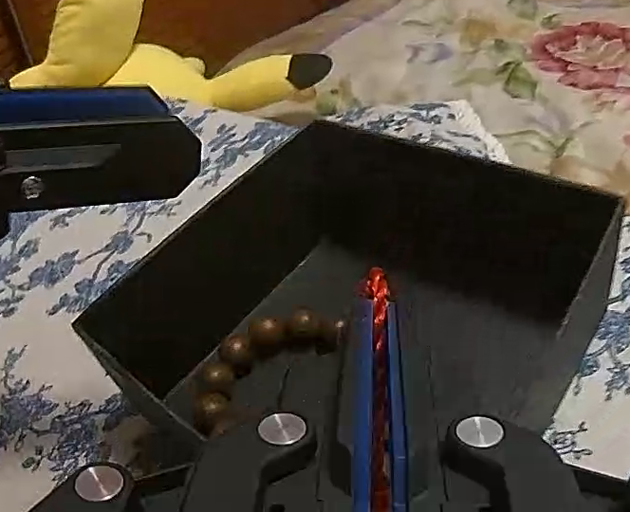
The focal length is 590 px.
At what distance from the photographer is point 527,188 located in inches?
7.16

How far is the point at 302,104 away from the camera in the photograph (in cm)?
83.3

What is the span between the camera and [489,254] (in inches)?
8.21

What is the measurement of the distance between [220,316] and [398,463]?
15.5 centimetres

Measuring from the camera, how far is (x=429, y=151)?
201 mm

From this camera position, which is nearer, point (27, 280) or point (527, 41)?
point (27, 280)

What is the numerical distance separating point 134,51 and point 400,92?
16.51 inches

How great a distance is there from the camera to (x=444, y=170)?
201 mm

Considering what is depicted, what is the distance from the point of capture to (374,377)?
9.9 centimetres

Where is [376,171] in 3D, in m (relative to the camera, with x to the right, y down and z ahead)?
(0.024, -0.033, 0.223)

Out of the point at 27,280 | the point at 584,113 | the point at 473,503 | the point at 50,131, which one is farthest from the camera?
the point at 584,113

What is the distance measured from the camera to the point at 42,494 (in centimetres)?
19.7

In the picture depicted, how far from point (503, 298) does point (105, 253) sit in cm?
20.0

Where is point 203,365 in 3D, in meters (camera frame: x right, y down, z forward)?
(-0.044, 0.044, 0.226)

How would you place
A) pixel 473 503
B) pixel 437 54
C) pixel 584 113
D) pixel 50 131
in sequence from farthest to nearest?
pixel 437 54 > pixel 584 113 > pixel 50 131 > pixel 473 503

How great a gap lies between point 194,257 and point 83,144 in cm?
9.8

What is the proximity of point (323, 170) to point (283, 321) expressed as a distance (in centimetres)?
6.5

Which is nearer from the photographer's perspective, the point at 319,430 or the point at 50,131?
the point at 319,430

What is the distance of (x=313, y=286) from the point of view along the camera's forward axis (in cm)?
24.2

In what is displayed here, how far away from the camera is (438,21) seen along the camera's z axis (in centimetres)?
104.6

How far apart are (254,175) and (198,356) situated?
0.073 meters

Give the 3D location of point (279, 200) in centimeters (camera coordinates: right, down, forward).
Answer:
(-1.4, -2.2, 23.1)
